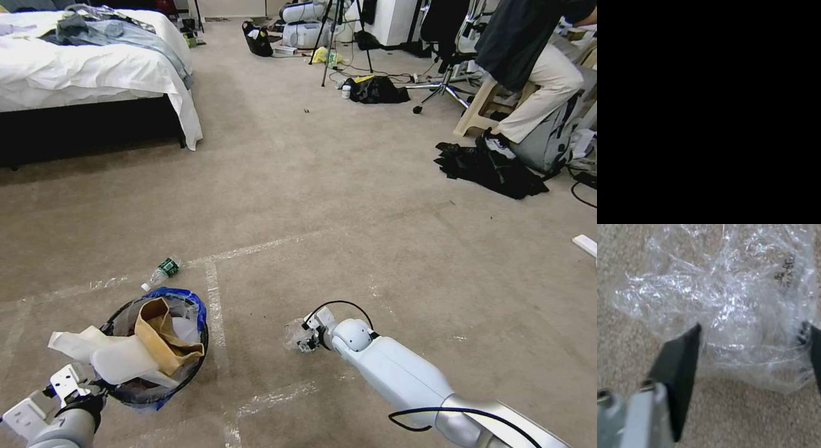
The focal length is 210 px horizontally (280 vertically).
### How far do you reckon the surface at (801, 445) is from the surface at (691, 243)? In centimetres, please.
roughly 14.0 cm

### what depth is the surface at (745, 325) at
In centimetres, please.
It's roughly 13.3 cm from the lens.

### Figure out whether the surface at (724, 435) or the surface at (795, 239) is nearer the camera.
The surface at (795, 239) is closer.

